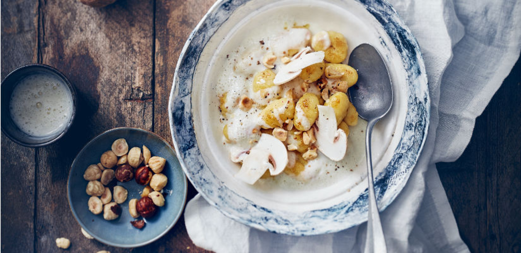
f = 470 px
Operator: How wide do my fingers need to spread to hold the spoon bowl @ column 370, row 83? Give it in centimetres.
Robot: 3.6 cm
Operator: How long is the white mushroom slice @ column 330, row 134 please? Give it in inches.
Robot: 1.8 in
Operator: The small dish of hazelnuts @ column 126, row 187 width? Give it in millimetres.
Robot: 107 mm
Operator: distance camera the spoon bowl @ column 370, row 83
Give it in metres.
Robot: 0.394 m
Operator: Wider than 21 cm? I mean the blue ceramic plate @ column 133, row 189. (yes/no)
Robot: no
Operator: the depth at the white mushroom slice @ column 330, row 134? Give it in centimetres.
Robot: 38.0 cm
